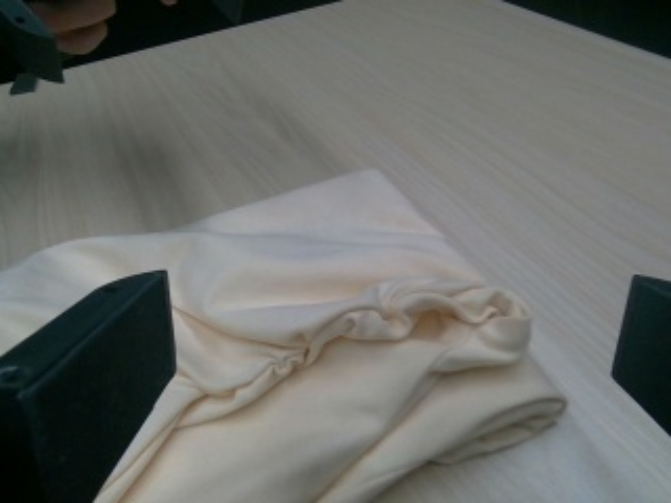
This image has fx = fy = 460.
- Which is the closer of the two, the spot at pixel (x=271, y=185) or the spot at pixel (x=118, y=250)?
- the spot at pixel (x=118, y=250)
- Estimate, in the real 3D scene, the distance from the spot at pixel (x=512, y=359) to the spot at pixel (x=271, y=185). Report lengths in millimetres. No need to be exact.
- around 190 millimetres
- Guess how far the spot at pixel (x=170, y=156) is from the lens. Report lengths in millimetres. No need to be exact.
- around 340 millimetres
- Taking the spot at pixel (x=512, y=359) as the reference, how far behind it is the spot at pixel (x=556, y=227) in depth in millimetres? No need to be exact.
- around 83 millimetres
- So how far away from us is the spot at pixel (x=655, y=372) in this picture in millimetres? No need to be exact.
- around 79 millimetres
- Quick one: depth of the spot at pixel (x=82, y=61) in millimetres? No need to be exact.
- around 483 millimetres
